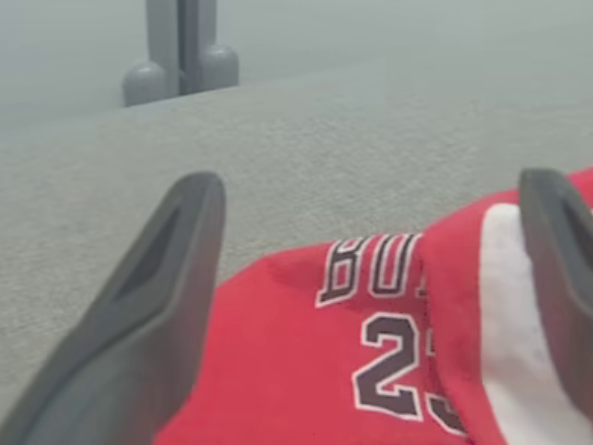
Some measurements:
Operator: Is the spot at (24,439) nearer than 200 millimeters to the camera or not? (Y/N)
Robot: Y
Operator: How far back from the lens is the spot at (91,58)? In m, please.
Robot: 0.671
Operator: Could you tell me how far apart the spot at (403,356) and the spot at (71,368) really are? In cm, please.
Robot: 13.4
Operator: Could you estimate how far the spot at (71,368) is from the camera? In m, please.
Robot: 0.077
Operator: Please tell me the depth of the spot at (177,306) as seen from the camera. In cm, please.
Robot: 8.4
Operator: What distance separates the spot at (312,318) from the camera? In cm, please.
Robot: 20.4
